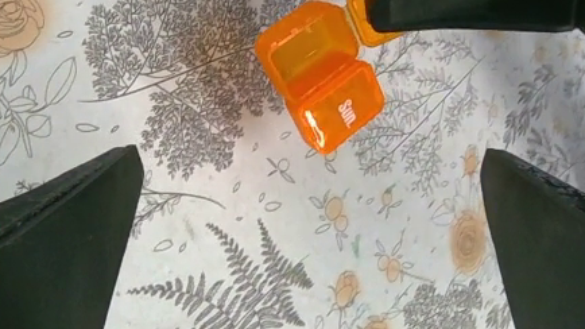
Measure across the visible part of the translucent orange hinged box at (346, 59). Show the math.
Actual size: about 5.5 cm
Edges: (314, 2), (377, 113)
Size in pixels = sqrt((377 - 314)^2 + (113 - 2)^2) = 128 px
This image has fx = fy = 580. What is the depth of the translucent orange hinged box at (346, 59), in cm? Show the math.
Depth = focal length * actual size / size in pixels = 580 * 5.5 / 128 = 24.9 cm
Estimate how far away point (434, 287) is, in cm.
36.4
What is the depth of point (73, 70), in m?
0.23
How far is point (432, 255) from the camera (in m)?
0.36
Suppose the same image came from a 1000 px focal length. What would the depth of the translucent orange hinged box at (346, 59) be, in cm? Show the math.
Depth = focal length * actual size / size in pixels = 1000 * 5.5 / 128 = 43.0 cm
